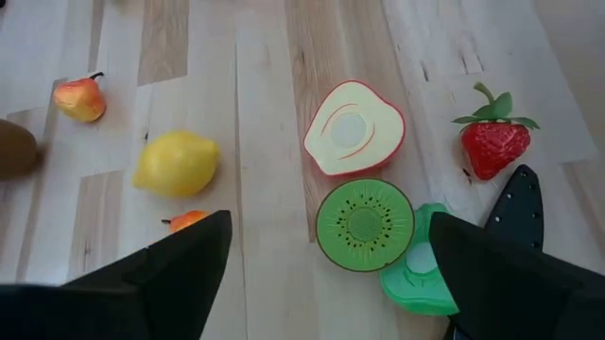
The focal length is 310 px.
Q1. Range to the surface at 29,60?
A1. 11.6 in

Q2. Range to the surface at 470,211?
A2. 7.1 in

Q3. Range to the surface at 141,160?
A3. 7.6 in

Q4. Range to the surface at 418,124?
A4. 8.0 in

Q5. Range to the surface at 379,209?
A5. 6.2 in

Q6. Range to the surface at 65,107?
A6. 9.3 in

